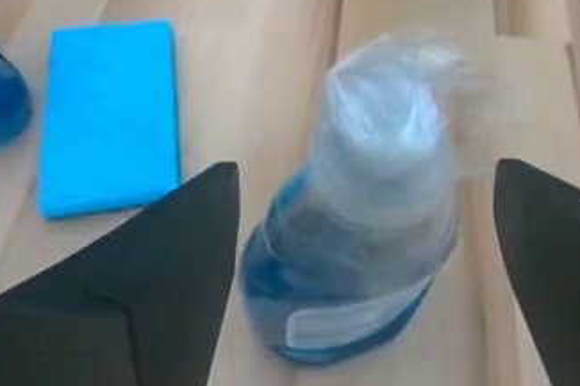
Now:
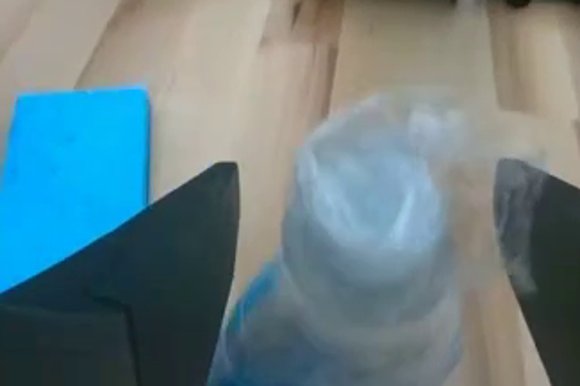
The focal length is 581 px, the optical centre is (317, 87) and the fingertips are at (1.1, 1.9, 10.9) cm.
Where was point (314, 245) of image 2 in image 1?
[339, 148]
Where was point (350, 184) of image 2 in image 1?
[368, 102]
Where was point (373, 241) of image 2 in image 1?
[385, 145]
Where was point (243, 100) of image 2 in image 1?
[259, 29]
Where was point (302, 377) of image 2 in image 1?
[330, 253]
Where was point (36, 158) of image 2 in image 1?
[73, 88]
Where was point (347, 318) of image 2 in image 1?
[364, 205]
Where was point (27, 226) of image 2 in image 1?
[73, 148]
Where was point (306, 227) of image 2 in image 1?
[332, 135]
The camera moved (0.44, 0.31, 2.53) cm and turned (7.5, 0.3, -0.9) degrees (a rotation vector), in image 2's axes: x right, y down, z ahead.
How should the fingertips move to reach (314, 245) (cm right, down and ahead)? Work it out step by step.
Same point in image 1: (339, 148)
Lens distortion: small
Corrected for the turn = (339, 148) rotated by (-7.5, -0.3, 0.9) degrees = (335, 227)
Parallax in x = 335 - 314 = 21 px
Pixels from centre = 335 - 317 = 18 px
Depth = (focal length · move right - pixels from centre · move ahead) / parallax = (581 · 0.44 - 18 · 2.53) / 21 = (255.64 - 45.54) / 21 = 210.1 / 21 = 10.0 cm
Right of the camera = (x - centre x) · depth / focal length = (314 - 317) · 10.0 / 581 = -0.1 cm
Down from the camera = (y - centre y) · depth / focal length = (245 - 87) · 10.0 / 581 = 2.7 cm
From the fingertips = (right, down, depth) - fingertips = (-0.1, 2.7, 10.0) - (1.1, 1.9, 10.9) = (-1.2, 0.8, -0.9) cm
Between the fingers? yes
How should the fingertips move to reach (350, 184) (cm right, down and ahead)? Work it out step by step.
Same point in image 1: (368, 102)
Lens distortion: small
Corrected for the turn = (368, 102) rotated by (-7.5, -0.3, 0.9) degrees = (365, 180)
Parallax in x = 365 - 350 = 15 px
Pixels from centre = 365 - 317 = 48 px
Depth = (focal length · move right - pixels from centre · move ahead) / parallax = (581 · 0.44 - 48 · 2.53) / 15 = (255.64 - 121.44) / 15 = 134.2 / 15 = 8.9 cm
Right of the camera = (x - centre x) · depth / focal length = (350 - 317) · 8.9 / 581 = 0.5 cm
Down from the camera = (y - centre y) · depth / focal length = (184 - 87) · 8.9 / 581 = 1.5 cm
From the fingertips = (right, down, depth) - fingertips = (0.5, 1.5, 8.9) - (1.1, 1.9, 10.9) = (-0.6, -0.4, -2.0) cm
Between the fingers? yes
